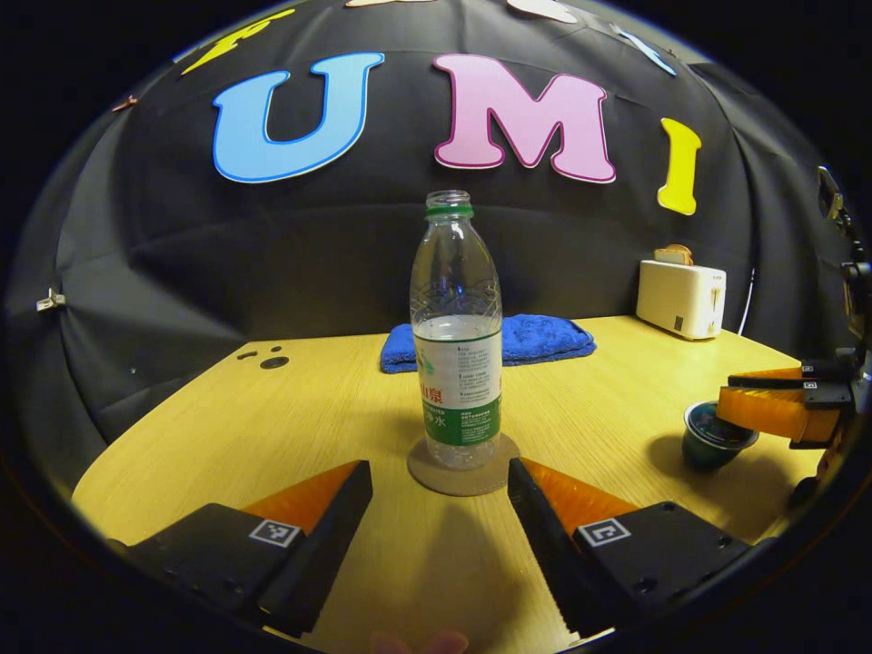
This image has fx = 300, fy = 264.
Question: In the real world, how wide is the bottle seen at (454, 296)? Give it in cm. Digits only.
Answer: 2.8

Question: which one closer to camera, the white toaster seen at (680, 289) or the round coaster seen at (454, 482)?
Answer: round coaster

